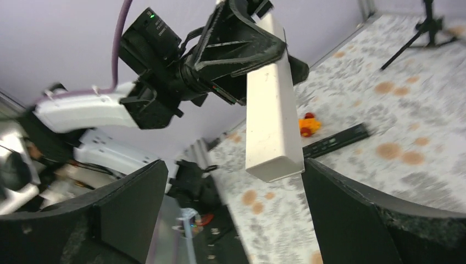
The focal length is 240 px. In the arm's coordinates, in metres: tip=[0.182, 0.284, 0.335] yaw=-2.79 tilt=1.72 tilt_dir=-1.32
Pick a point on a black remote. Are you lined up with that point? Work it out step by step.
Black remote: pixel (355, 134)
Going straight down, the gripper lands: below the image
Offset right in the image ≈ 0.096 m
Offset up in the image ≈ 0.277 m
Image right, in the arm's axes = (cos(yaw), sin(yaw)) = (cos(-2.79), sin(-2.79)) = (-0.939, -0.344)
Image up, in the arm's axes = (-sin(yaw), cos(yaw)) = (0.344, -0.939)
Move = offset right * image right + offset up * image up = 0.096 * (-0.939, -0.344) + 0.277 * (0.344, -0.939) = (0.005, -0.293) m
Goal = tip + move = (0.182, 0.284) + (0.005, -0.293) = (0.187, -0.009) m
Length of the move = sqrt(0.005^2 + (-0.293)^2) = 0.293 m
Lined up (within 0.02 m)? 0.293 >= 0.02, so no
